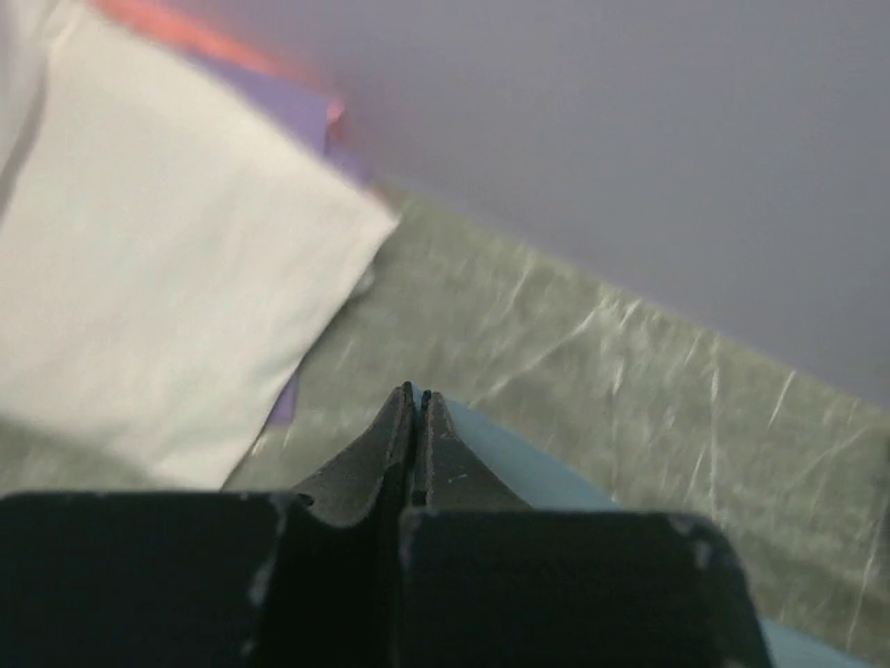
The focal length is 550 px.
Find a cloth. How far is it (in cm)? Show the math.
Pixel: (184, 247)
Edge pixels: (47, 432), (237, 96)
Apparent span = sqrt((237 - 47)^2 + (432 - 96)^2) = 386 px
Physical span: about 21.4 cm
Depth = focal length * physical span / apparent span = 550 * 21.4 / 386 = 30.5 cm
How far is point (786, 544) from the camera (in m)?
0.465
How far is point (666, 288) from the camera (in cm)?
45.0
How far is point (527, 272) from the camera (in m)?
0.443
